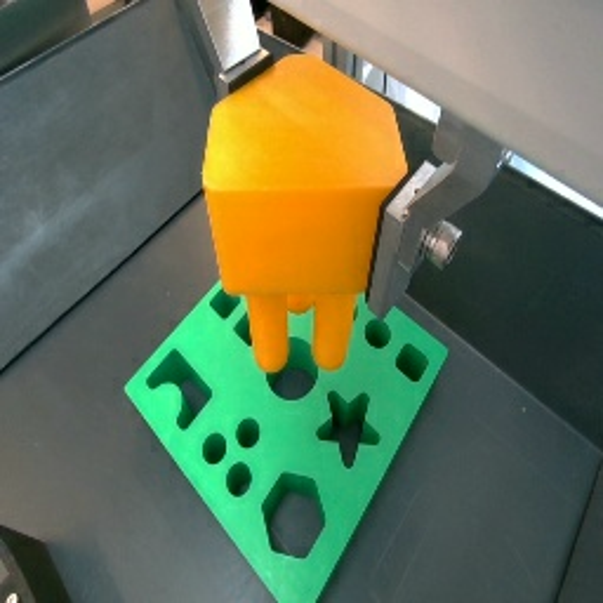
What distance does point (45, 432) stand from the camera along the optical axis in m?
0.392

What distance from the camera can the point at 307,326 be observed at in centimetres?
37.9

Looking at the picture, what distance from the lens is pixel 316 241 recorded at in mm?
125

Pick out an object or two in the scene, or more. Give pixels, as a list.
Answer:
- board (175, 387)

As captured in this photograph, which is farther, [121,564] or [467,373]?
[467,373]

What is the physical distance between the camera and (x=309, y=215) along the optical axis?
117 mm

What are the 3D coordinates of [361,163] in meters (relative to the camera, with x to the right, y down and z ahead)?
(0.021, -0.032, 0.114)

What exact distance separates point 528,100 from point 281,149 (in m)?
0.073

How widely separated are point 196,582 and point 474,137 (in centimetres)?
34.7

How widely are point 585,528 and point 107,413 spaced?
1.548ft

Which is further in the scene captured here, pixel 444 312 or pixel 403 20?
pixel 444 312

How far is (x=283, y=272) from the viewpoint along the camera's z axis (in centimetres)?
13.6

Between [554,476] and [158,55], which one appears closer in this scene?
[554,476]

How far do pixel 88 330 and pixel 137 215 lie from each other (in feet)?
0.438

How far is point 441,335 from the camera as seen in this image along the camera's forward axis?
426 mm

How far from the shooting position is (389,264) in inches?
4.58

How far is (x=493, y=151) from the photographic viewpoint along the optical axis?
0.283 ft

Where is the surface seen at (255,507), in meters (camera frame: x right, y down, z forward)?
(-0.032, 0.128, 0.304)
